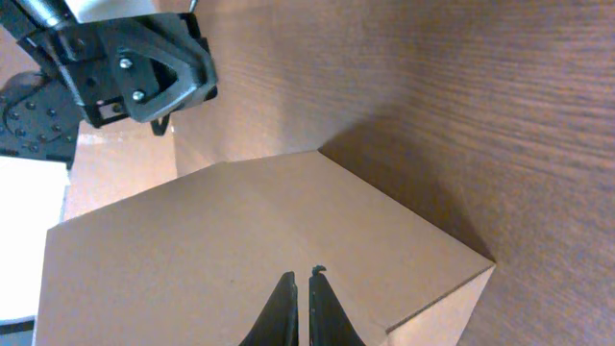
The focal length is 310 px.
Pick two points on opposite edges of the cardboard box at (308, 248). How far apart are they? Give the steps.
Physical size: about 24.7 cm
Opposite edges: (46, 248), (468, 248)
Apparent size = 468 - 46 = 422 px
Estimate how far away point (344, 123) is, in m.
0.283
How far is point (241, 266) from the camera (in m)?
0.160
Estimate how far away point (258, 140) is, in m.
0.431
